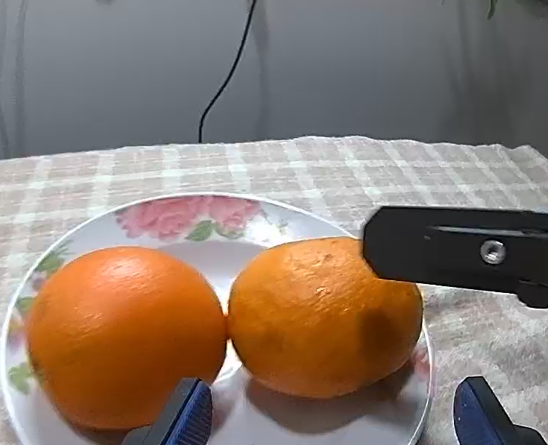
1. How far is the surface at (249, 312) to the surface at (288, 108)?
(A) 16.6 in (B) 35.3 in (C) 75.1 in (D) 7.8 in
A
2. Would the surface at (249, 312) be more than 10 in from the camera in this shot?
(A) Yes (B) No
B
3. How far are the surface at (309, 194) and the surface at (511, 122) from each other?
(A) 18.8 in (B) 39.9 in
A
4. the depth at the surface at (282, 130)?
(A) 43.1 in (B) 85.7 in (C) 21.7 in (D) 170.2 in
C
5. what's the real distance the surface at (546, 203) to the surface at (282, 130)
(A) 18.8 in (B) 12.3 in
B
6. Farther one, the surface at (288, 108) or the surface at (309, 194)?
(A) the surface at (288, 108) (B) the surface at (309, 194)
A
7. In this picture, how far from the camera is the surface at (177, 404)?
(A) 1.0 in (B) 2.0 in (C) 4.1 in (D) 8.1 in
C
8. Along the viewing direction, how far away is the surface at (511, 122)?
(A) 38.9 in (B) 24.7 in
B
